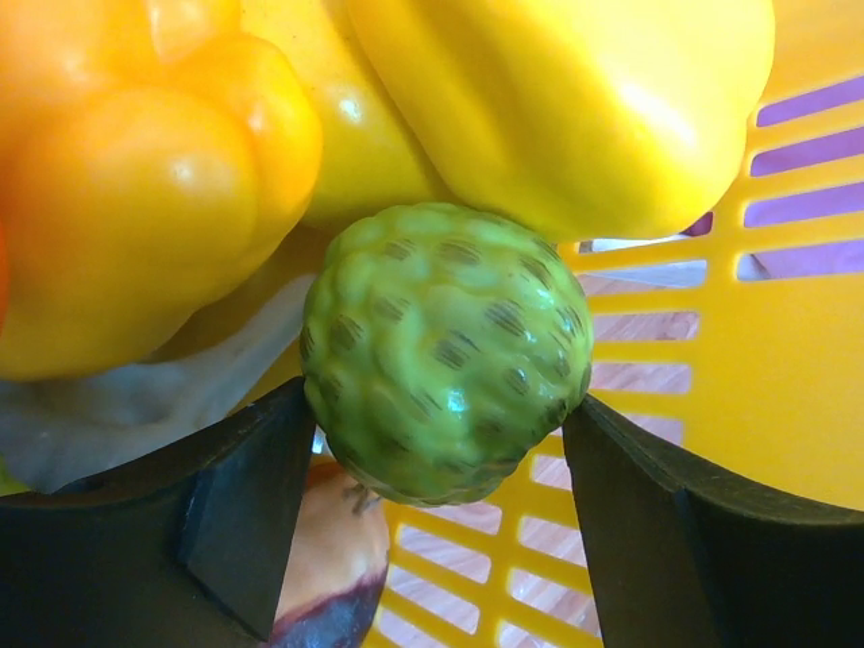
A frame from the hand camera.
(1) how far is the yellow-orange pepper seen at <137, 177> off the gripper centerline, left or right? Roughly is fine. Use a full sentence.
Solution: The arm's lateral step to align the jaws with the yellow-orange pepper seen at <137, 177> is 5cm to the left.
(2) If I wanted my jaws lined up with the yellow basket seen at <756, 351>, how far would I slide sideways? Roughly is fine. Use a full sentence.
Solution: The lateral offset of the yellow basket seen at <756, 351> from the gripper fingertips is 8cm to the right.
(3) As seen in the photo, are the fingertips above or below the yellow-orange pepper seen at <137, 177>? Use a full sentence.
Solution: In the photo, the fingertips are below the yellow-orange pepper seen at <137, 177>.
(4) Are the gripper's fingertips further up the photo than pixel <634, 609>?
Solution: Yes.
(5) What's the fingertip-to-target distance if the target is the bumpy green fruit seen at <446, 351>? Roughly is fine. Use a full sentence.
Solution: Right now, the bumpy green fruit seen at <446, 351> is 5cm from the gripper tips.
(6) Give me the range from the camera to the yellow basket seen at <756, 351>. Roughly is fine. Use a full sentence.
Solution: The distance between the lens and the yellow basket seen at <756, 351> is 12cm.
